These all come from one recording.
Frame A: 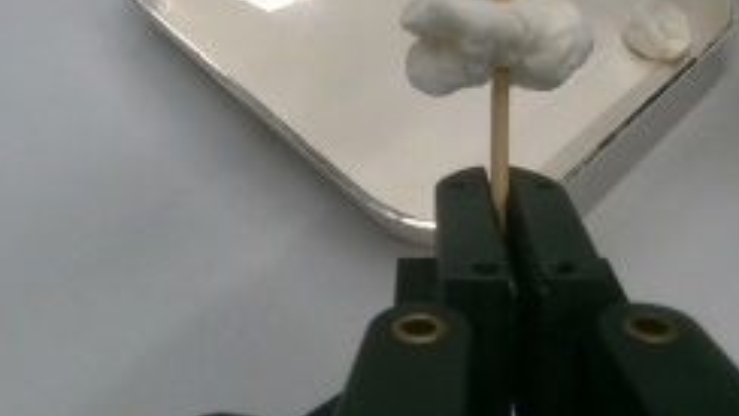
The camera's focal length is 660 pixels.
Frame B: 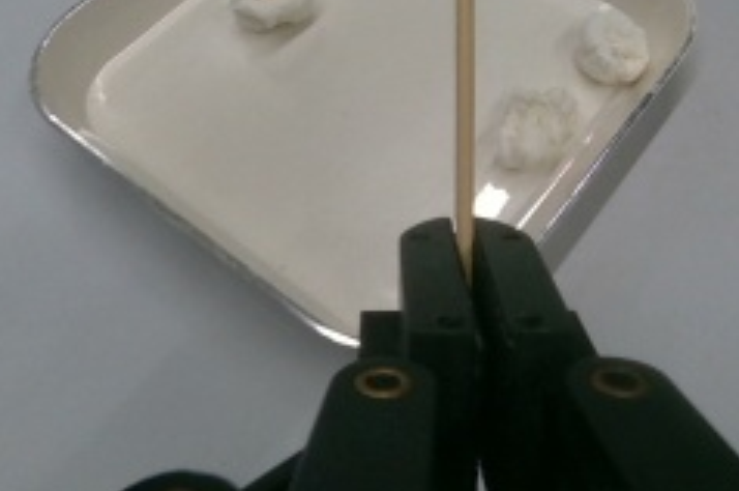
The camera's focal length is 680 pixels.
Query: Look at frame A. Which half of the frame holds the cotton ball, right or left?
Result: Right.
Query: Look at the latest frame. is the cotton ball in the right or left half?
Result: Right.
